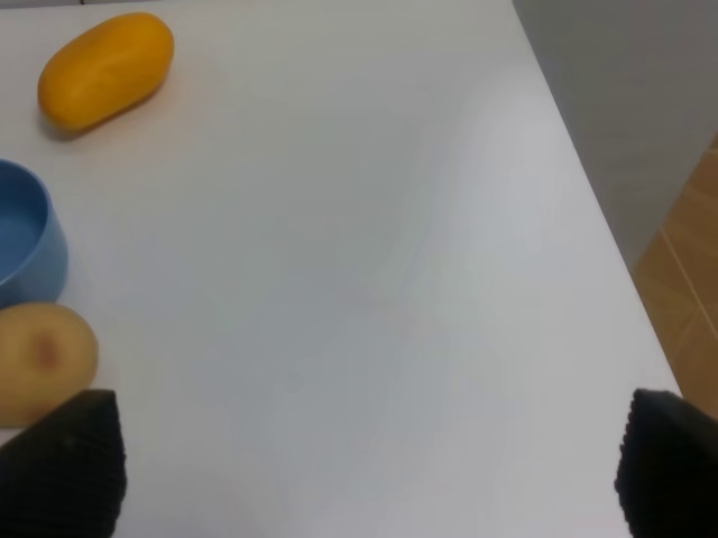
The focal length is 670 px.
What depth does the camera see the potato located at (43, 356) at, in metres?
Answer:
0.350m.
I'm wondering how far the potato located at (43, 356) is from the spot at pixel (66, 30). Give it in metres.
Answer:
0.401m.
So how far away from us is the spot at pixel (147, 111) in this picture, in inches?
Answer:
22.0in.
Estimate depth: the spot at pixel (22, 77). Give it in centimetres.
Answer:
58.4cm.
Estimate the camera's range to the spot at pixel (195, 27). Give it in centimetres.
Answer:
63.7cm.
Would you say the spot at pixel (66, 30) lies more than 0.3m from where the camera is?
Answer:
Yes.
